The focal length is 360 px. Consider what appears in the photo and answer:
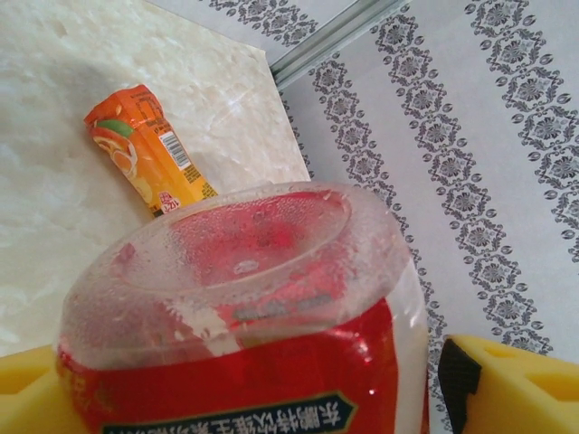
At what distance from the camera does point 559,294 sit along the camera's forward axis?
1.659 ft

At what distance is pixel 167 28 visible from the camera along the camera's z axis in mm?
452

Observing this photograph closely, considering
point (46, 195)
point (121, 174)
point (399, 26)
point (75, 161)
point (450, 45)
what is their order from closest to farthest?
point (46, 195) < point (75, 161) < point (121, 174) < point (450, 45) < point (399, 26)

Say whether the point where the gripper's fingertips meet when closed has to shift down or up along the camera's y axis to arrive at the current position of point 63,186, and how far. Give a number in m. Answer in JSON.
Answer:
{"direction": "up", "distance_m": 0.061}

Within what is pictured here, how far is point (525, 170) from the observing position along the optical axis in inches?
20.12

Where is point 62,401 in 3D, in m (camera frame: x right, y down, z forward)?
(-0.042, 0.034, 0.066)

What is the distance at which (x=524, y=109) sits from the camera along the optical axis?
1.650 feet

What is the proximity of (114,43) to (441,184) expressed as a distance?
0.499 m

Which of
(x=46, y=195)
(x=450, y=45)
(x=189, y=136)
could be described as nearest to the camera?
(x=46, y=195)

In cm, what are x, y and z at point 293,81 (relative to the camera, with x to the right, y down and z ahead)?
(2.0, -27.3, 70.1)

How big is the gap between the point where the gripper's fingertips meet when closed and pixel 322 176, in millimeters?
613

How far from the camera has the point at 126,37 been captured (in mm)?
390

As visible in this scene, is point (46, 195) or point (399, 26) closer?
point (46, 195)

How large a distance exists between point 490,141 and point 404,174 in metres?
0.136

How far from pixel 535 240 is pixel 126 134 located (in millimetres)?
555

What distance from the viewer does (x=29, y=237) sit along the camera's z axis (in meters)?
0.253

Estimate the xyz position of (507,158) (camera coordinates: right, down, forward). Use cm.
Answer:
(33.2, -9.1, 52.1)

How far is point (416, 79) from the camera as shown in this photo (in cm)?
57.7

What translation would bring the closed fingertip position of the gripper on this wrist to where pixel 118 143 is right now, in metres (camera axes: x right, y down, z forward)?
(-0.136, -0.097, 0.198)

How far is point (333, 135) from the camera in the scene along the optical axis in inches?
26.36

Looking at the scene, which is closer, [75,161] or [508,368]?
[508,368]

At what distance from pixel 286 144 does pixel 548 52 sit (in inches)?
15.27

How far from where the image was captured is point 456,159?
22.03 inches

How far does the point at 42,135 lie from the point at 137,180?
8.0 centimetres

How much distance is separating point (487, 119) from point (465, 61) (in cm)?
9.5

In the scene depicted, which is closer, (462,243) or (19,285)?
(19,285)

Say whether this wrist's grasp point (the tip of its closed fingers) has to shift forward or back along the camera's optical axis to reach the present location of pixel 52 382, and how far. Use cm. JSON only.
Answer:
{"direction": "back", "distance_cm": 2.9}
